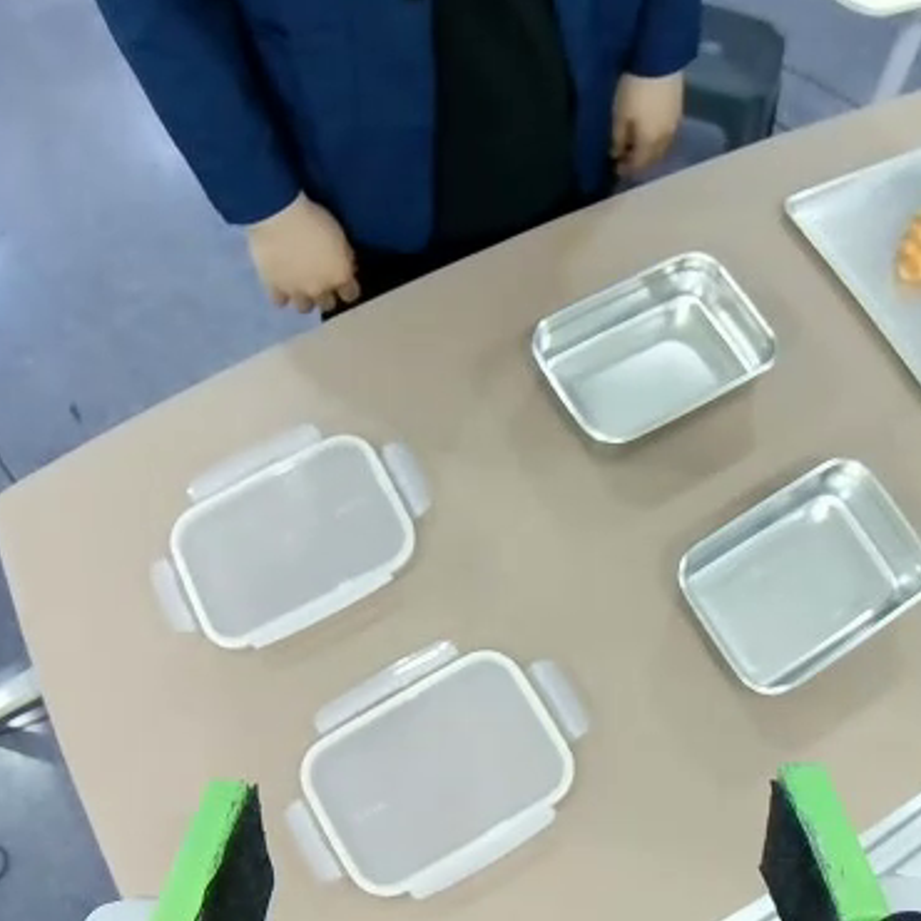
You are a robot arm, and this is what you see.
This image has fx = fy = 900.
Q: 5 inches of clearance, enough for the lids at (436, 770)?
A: no
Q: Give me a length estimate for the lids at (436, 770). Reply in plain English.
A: Roughly 9.4 inches at its longest.
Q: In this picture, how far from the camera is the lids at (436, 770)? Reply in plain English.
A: I'd estimate 26.1 inches.
